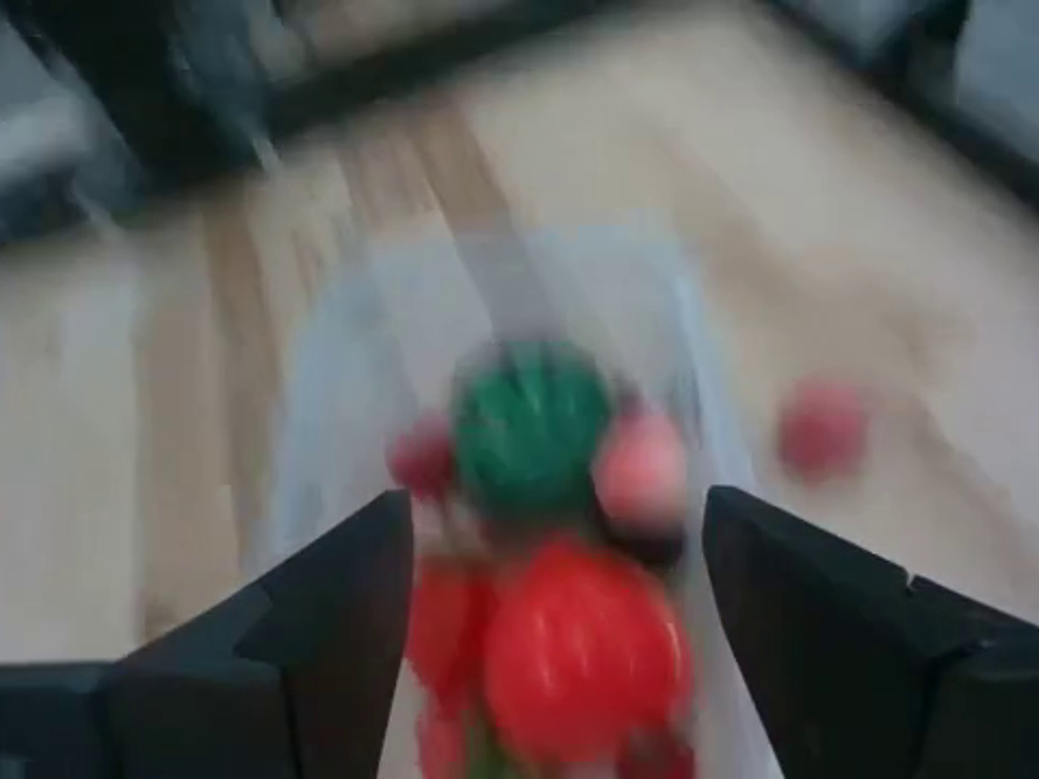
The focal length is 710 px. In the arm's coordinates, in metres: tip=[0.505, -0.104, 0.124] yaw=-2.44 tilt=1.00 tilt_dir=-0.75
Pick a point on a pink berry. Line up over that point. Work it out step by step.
Pink berry: at (821, 433)
Where the gripper would land: (598, 666)
Error right in the picture ≈ 0.081 m
Error up in the picture ≈ 0.082 m
Picture right, in the arm's axes = (cos(yaw), sin(yaw)) = (cos(-2.44), sin(-2.44)) = (-0.764, -0.645)
Picture up, in the arm's axes = (-sin(yaw), cos(yaw)) = (0.645, -0.764)
Move = error right · picture right + error up · picture up = 0.081 · (-0.764, -0.645) + 0.082 · (0.645, -0.764) = (-0.009, -0.115) m
Target = tip + move = (0.505, -0.104) + (-0.009, -0.115) = (0.496, -0.219) m
Length of the move = √((-0.009)² + (-0.115)²) = 0.115 m
Lined up before the move (within 0.02 m)? 0.115 ≥ 0.02, so no
